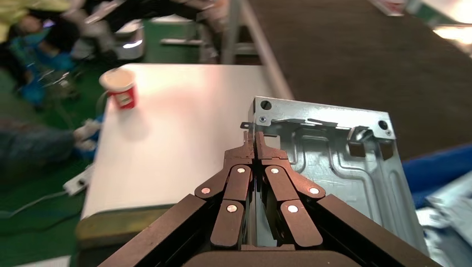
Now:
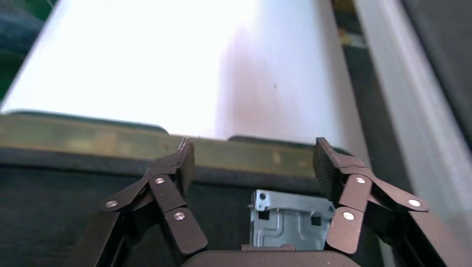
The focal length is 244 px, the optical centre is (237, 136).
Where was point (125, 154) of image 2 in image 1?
hidden
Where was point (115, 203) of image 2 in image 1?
on the gripper
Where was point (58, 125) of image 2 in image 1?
[124, 215]
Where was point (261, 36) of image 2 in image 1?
[235, 121]
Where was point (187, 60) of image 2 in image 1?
[190, 151]
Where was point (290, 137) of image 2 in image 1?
hidden
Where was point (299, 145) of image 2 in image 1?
hidden
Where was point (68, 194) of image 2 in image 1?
hidden
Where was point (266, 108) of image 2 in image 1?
hidden
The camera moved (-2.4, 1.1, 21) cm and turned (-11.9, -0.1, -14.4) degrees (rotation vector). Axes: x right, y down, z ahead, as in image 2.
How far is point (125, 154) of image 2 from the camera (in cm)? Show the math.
In image 1: hidden, so can't triangulate
Estimated depth: about 29.9 cm
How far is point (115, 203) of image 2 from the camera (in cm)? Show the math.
In image 1: it moves with the camera, so can't triangulate
Estimated depth: about 9.8 cm
